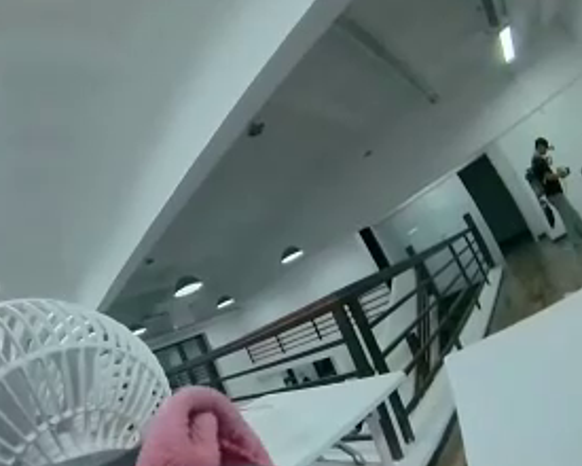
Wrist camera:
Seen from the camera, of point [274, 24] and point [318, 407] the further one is point [274, 24].
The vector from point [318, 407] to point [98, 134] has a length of 10.4 feet.
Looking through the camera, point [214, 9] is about 5.8 feet away.
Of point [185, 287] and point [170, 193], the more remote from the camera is point [185, 287].
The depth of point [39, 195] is 10.1 feet.
